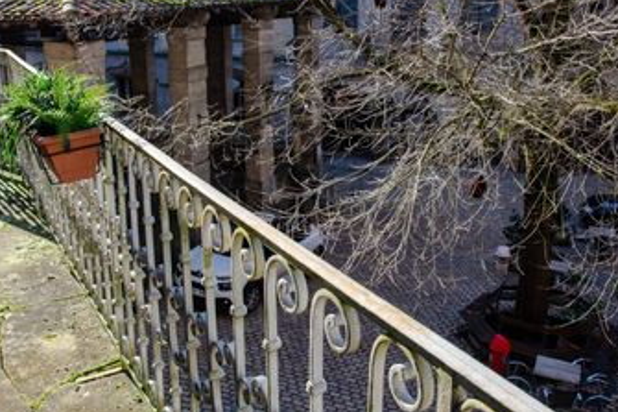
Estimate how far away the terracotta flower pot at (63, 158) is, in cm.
286.7
